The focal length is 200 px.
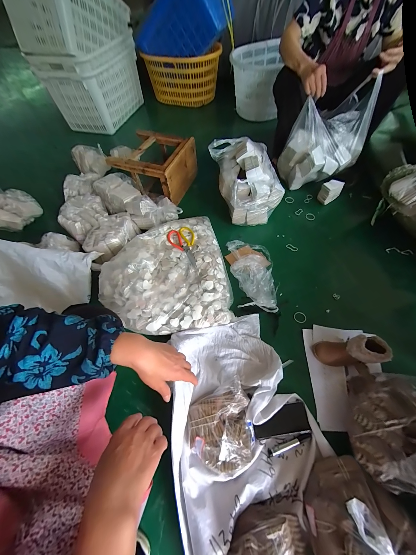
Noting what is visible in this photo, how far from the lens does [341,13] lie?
97.3 cm

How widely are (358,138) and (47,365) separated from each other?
145.7 centimetres

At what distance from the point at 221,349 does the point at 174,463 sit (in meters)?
0.324

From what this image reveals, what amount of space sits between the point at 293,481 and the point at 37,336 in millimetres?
711

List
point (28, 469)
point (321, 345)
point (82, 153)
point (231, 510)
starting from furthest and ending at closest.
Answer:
point (82, 153)
point (321, 345)
point (231, 510)
point (28, 469)

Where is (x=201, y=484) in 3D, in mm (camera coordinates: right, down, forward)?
(-17, 540, 532)

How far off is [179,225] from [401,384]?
0.900m

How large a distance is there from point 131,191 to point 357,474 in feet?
4.242

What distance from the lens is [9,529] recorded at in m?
0.293

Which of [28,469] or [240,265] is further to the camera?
[240,265]

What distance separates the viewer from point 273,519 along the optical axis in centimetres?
48.0

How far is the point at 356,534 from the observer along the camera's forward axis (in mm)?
430

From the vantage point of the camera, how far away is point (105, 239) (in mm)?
852

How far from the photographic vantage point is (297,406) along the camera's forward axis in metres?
0.629

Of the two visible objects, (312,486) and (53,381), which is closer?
(53,381)

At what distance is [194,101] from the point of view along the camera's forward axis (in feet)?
6.703

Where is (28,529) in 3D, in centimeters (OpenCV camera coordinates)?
(-26.9, 37.8, 30.7)

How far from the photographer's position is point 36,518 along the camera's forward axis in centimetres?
31.6

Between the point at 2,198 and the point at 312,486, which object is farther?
the point at 2,198

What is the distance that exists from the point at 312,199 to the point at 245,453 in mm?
1197

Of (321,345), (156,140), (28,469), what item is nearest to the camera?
(28,469)

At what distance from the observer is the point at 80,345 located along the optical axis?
1.094 feet

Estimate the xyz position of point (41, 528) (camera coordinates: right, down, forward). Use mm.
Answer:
(-257, 387, 315)
